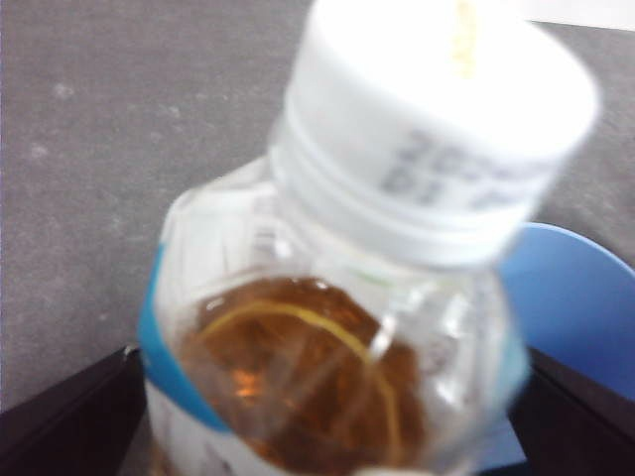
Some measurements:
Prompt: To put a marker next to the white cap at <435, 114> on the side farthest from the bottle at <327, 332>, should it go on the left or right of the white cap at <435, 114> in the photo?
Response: Right

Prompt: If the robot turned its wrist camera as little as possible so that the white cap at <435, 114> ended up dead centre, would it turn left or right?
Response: Right

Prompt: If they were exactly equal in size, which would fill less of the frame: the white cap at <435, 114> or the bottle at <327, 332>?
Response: The white cap

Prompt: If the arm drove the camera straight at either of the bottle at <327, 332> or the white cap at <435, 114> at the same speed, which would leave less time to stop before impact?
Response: The bottle

